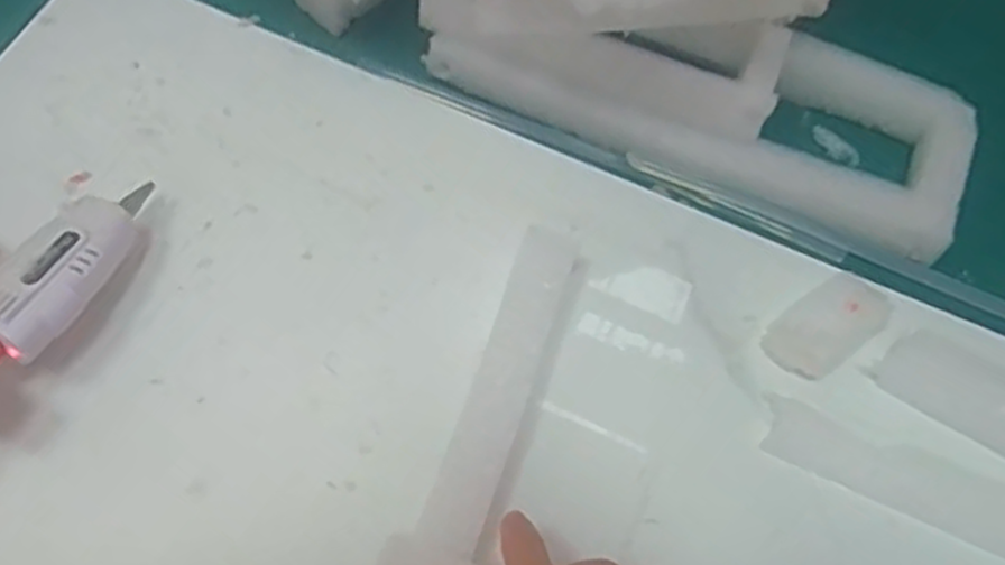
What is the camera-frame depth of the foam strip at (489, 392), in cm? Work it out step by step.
Edge pixels: (559, 233), (440, 549)
Actual size across the view ≈ 14.8 cm
Size in the image = √((559 - 440)² + (549 - 233)²) = 338 px
Focal length ≈ 880 px
Distance from the camera = focal length · actual size / size in the image = 880 · 14.8 / 338 = 38.5 cm
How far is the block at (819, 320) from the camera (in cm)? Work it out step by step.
Edge pixels: (779, 366), (873, 287)
Actual size across the view ≈ 5.6 cm
Size in the image = √((873 - 779)² + (366 - 287)²) = 123 px
Distance from the camera = focal length · actual size / size in the image = 880 · 5.6 / 123 = 40.1 cm
